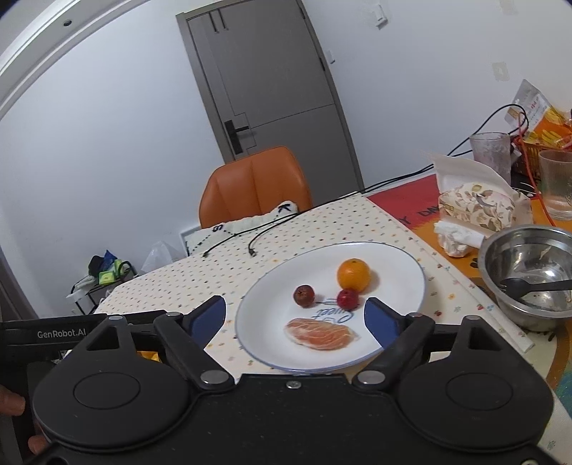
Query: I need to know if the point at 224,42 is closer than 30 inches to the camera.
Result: no
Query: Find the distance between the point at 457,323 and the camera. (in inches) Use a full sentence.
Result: The picture puts the point at 457,323 at a depth of 8.3 inches.
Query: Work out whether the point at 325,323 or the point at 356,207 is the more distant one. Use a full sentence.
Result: Seen from the camera, of the point at 325,323 and the point at 356,207 the further one is the point at 356,207.
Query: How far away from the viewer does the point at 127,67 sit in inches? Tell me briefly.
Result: The scene depth at the point at 127,67 is 52.5 inches.
